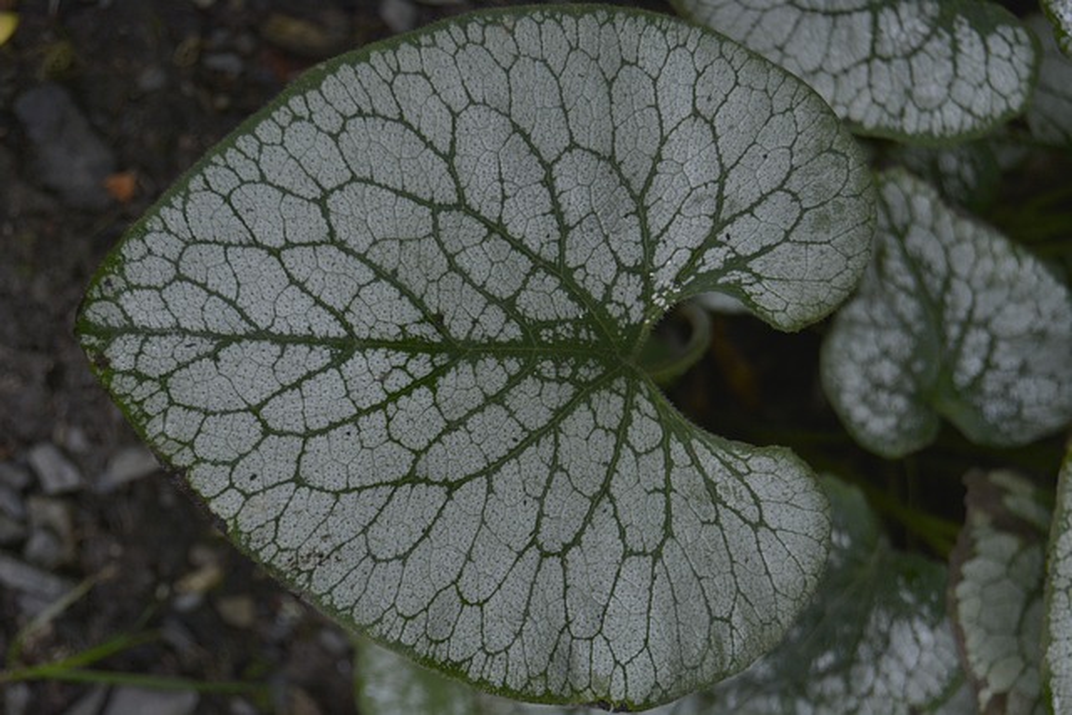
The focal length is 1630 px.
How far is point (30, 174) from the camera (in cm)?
29.3
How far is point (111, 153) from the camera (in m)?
0.30
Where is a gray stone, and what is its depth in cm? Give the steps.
Position in the image: (66, 148)
Edges: (34, 87), (99, 210)
Apparent span = √((99 - 34)² + (210 - 87)²) = 139 px
Physical span ≈ 2.5 cm
Depth = focal length · physical span / apparent span = 1630 · 2.5 / 139 = 29.3 cm
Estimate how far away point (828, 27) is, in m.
0.25
